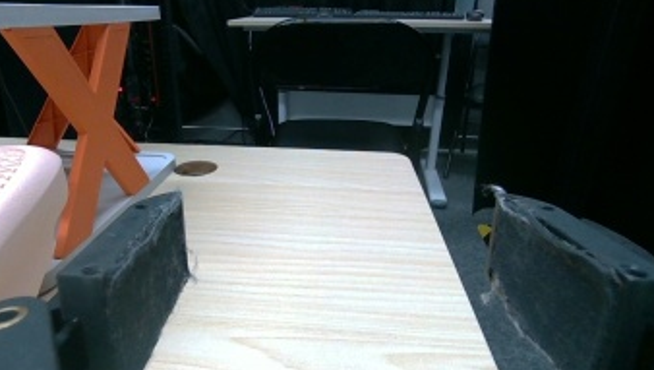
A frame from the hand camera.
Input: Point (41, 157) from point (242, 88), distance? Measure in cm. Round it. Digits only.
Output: 222
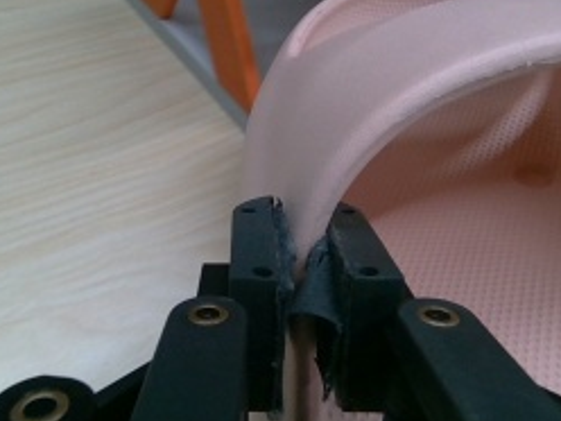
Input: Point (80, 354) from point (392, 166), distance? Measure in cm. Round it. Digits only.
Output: 13
